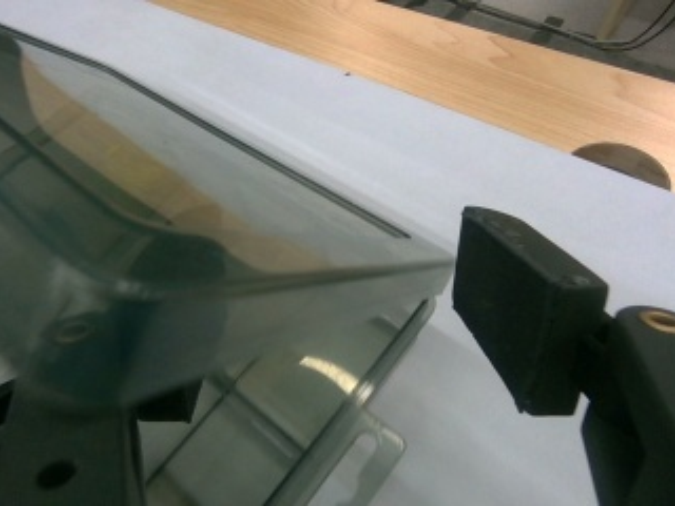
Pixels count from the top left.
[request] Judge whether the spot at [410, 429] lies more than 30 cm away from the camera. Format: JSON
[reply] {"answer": false}
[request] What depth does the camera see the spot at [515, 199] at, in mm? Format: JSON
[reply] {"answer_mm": 217}
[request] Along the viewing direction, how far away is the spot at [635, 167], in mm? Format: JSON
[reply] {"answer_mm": 248}
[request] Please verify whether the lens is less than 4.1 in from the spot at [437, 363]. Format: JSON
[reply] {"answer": false}
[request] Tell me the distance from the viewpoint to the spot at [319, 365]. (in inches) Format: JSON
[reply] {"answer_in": 7.2}
